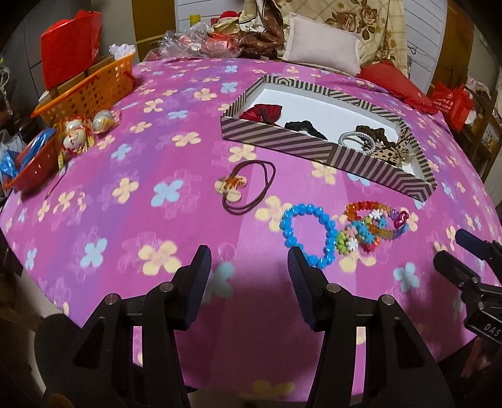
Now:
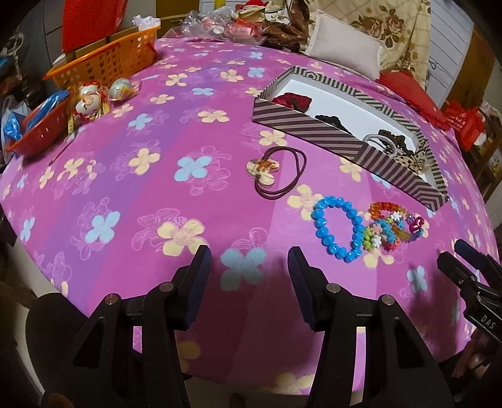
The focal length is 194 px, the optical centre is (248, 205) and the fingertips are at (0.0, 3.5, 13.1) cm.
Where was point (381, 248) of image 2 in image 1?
[360, 250]
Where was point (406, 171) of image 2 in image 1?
[384, 166]
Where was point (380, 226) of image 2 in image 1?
[355, 228]
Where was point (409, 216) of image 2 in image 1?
[392, 212]
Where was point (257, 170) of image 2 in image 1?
[225, 188]
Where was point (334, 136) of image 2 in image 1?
[304, 142]
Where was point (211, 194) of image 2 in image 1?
[183, 216]
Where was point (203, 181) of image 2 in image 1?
[176, 204]
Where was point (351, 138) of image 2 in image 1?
[320, 141]
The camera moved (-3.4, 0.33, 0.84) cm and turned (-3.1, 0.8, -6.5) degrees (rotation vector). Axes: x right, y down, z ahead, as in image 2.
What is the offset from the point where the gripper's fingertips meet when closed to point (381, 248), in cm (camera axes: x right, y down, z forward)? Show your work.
Match in image 1: (360, 250)
Lens distortion: too large to triangulate
Depth ≈ 16.4 cm
Right of the camera ≈ 13.9 cm
Down from the camera ≈ 4.5 cm
Offset = (right, down, depth) − fingertips = (13.9, 4.5, 16.4) − (0.0, 3.5, 13.1) = (13.9, 1.0, 3.3) cm
Between the fingers? no
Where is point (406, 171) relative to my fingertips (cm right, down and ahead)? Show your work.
Match in image 1: (384, 166)
Lens distortion: too large to triangulate
Depth ≈ 18.9 cm
Right of the camera ≈ 20.8 cm
Down from the camera ≈ -4.4 cm
Offset = (right, down, depth) − fingertips = (20.8, -4.4, 18.9) − (0.0, 3.5, 13.1) = (20.8, -7.9, 5.8) cm
Between the fingers? no
